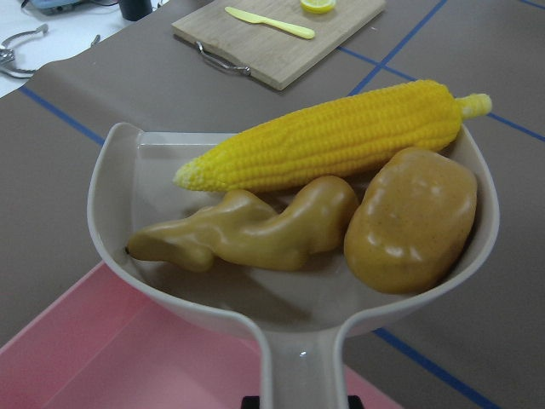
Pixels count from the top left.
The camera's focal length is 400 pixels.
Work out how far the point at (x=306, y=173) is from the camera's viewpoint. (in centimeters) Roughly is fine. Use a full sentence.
The distance between the lens and the point at (x=306, y=173) is 22 cm.

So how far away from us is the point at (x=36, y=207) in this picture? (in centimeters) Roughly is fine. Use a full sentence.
The camera's distance to the point at (x=36, y=207) comes out to 47 cm.

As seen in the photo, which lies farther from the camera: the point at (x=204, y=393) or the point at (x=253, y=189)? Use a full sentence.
Of the point at (x=204, y=393) and the point at (x=253, y=189), the more remote from the camera is the point at (x=204, y=393).

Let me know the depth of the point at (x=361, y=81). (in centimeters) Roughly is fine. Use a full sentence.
The range from the camera to the point at (x=361, y=81) is 63 cm.

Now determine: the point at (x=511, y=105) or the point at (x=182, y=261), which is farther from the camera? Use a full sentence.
Seen from the camera, of the point at (x=511, y=105) and the point at (x=182, y=261) the further one is the point at (x=511, y=105).

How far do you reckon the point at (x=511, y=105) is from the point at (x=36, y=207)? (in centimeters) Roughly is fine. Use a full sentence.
distance from the point at (x=511, y=105) to the point at (x=36, y=207) is roughly 68 cm

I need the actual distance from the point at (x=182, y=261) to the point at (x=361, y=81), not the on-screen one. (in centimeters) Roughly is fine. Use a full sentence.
distance from the point at (x=182, y=261) to the point at (x=361, y=81) is roughly 52 cm

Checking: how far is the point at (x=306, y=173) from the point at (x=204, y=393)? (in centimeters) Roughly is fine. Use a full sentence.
Going straight from the point at (x=306, y=173) to the point at (x=204, y=393) covers 25 cm.

